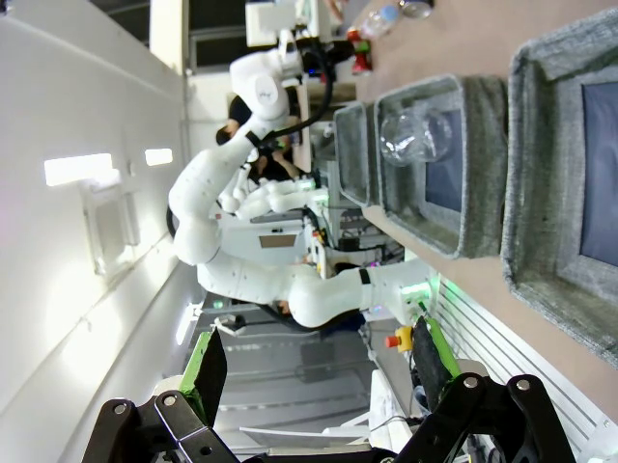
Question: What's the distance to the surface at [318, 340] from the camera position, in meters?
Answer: 5.000

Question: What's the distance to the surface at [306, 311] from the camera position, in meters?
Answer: 0.857

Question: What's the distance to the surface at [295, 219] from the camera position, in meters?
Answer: 3.521

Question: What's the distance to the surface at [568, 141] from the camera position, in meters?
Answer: 0.260

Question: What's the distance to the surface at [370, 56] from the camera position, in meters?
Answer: 0.819

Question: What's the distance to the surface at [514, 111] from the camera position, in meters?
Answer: 0.260

